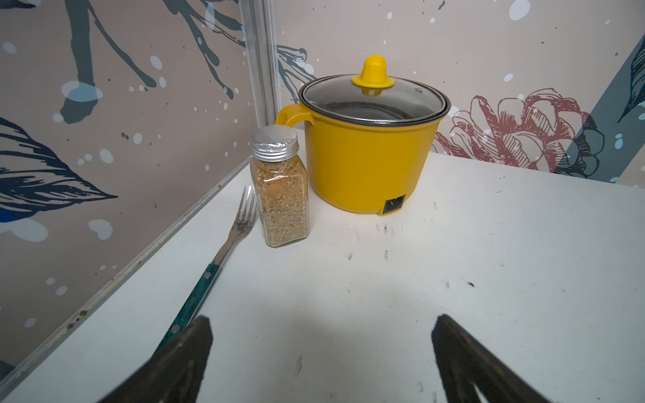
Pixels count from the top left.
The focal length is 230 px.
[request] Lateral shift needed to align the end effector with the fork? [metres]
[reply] left 0.105
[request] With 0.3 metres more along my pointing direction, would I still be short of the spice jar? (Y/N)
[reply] N.
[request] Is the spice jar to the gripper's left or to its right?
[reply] left
